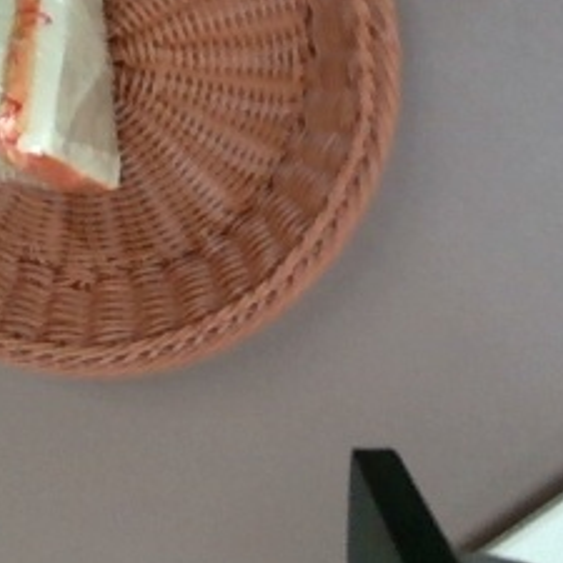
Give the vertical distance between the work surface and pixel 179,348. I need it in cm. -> 5.8
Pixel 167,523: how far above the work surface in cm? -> 0.0
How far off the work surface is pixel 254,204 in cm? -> 1.8
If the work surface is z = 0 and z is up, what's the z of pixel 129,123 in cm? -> 2.0
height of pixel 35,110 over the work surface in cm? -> 12.2
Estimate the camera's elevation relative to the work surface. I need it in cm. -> 47.0
